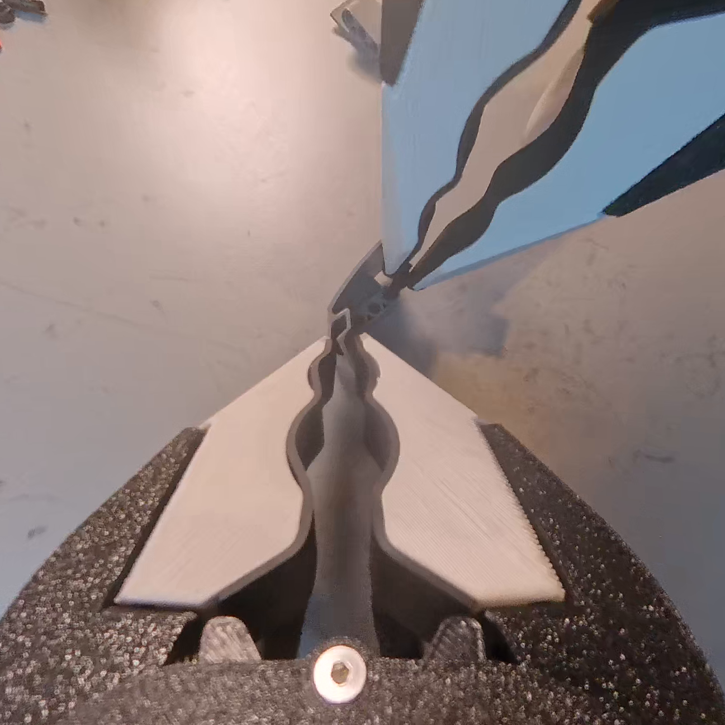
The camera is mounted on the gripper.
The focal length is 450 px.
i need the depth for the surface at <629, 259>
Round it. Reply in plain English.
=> Along the camera's viewing axis, the surface at <629, 259> is 19 centimetres out.
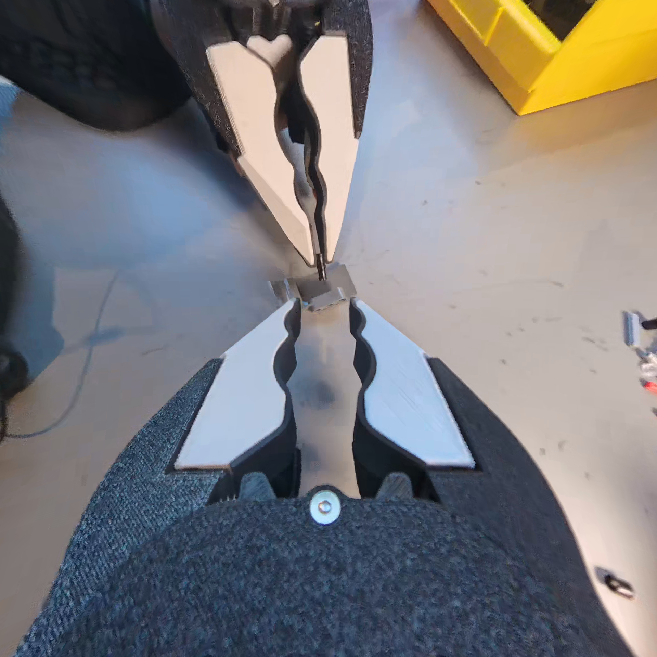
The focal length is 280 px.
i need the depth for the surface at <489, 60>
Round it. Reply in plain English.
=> Along the camera's viewing axis, the surface at <489, 60> is 25 centimetres out.
